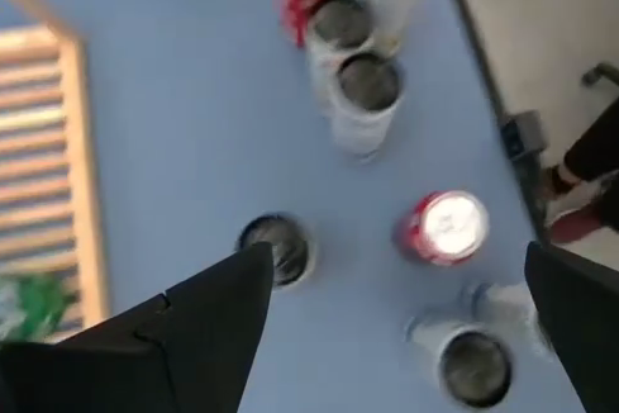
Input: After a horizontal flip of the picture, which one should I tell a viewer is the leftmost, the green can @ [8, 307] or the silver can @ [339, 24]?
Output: the silver can
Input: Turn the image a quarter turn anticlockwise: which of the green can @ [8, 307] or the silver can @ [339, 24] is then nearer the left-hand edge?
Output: the silver can
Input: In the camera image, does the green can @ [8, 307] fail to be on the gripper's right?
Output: yes
